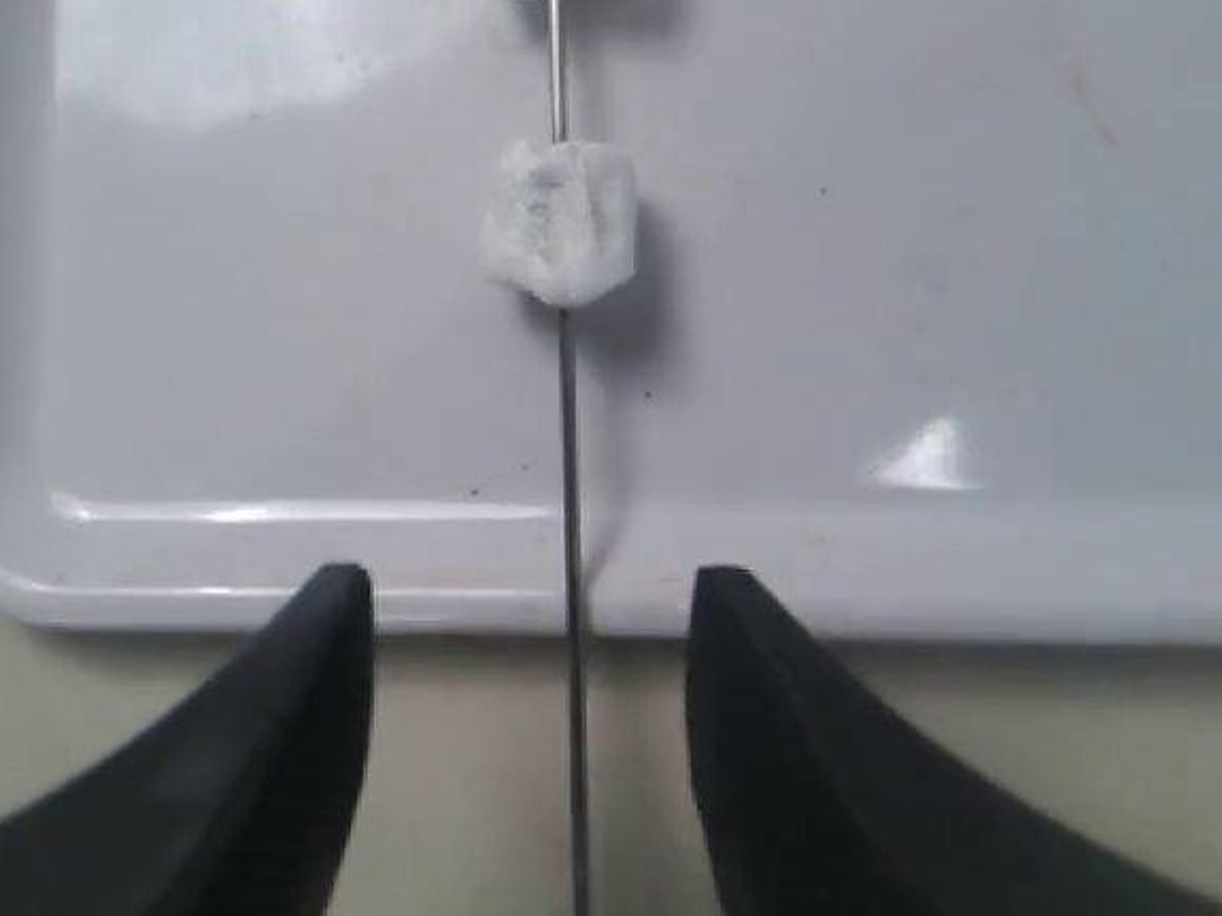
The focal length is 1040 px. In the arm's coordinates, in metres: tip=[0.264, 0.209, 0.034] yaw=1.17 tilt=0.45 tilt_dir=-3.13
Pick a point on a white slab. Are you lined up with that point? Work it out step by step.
White slab: at (904, 375)
Spot straight below the gripper: (580, 586)
Gap right in the image ≈ 0.049 m
Gap up in the image ≈ 0.033 m
Image right, in the arm's axes = (cos(yaw), sin(yaw)) = (cos(1.17), sin(1.17)) = (0.390, 0.921)
Image up, in the arm's axes = (-sin(yaw), cos(yaw)) = (-0.921, 0.390)
Move = gap right * image right + gap up * image up = 0.049 * (0.390, 0.921) + 0.033 * (-0.921, 0.390) = (-0.011, 0.058) m
Target = tip + move = (0.264, 0.209) + (-0.011, 0.058) = (0.253, 0.267) m
Distance to move = sqrt((-0.011)^2 + 0.058^2) = 0.059 m
Lined up (within 0.02 m)? 0.059 >= 0.02, so no
